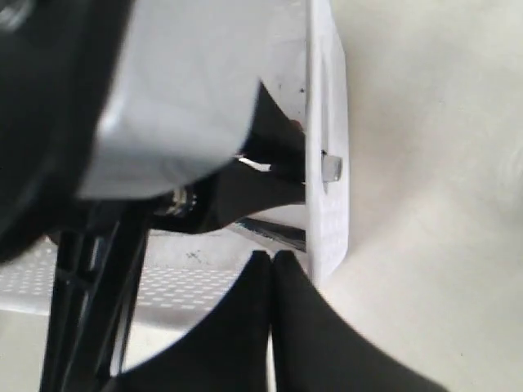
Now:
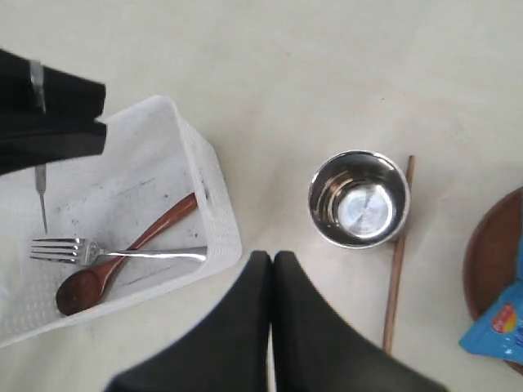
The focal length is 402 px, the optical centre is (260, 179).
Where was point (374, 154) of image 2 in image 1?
out of view
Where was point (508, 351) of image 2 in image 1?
out of view
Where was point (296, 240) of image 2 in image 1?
[447, 222]
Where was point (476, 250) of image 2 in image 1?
out of view
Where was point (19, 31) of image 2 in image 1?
out of view
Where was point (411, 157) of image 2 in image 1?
out of view
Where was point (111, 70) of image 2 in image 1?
out of view
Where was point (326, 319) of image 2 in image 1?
on the gripper
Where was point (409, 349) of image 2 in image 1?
out of view
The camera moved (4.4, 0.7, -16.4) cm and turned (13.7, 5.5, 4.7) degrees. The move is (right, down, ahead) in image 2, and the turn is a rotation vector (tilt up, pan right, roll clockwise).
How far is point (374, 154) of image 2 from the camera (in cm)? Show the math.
In image 1: out of view, so can't triangulate
Depth by eye: about 27.2 cm
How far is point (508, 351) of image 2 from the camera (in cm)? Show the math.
In image 1: out of view, so can't triangulate
Depth by eye: about 26.3 cm
